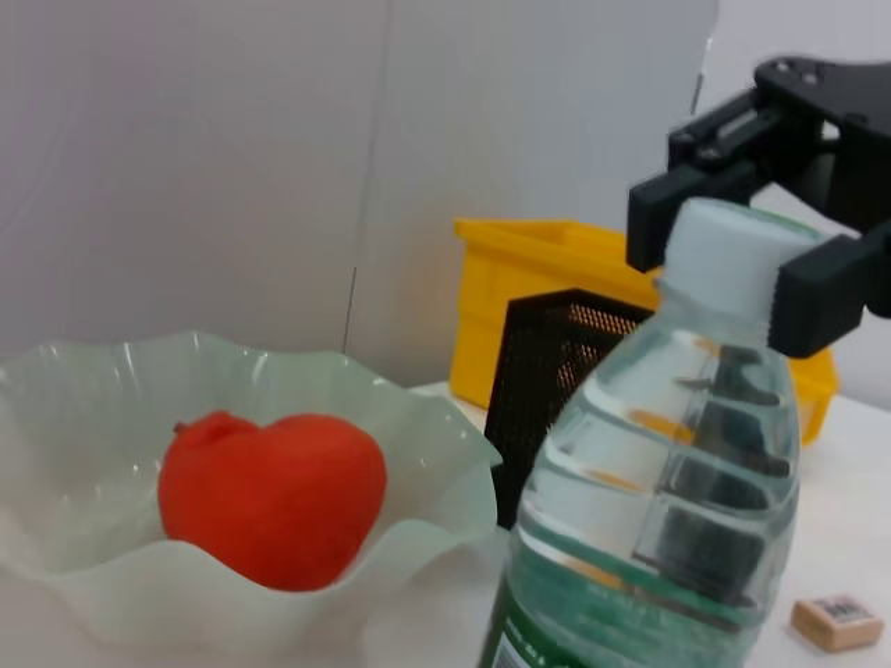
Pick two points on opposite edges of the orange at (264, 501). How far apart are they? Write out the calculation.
Real size ≈ 8.2 cm
Opposite edges: (158, 499), (381, 505)
Size in the image = √((381 − 158)² + (505 − 499)²) = 223 px
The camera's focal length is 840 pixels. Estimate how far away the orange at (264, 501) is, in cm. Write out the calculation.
Distance from the camera = focal length × real size ÷ size in the image = 840 × 8.2 ÷ 223 = 30.9 cm
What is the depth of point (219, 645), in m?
0.271
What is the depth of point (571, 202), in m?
0.727
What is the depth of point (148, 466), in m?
0.394
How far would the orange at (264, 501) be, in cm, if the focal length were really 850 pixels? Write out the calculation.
Distance from the camera = focal length × real size ÷ size in the image = 850 × 8.2 ÷ 223 = 31.3 cm
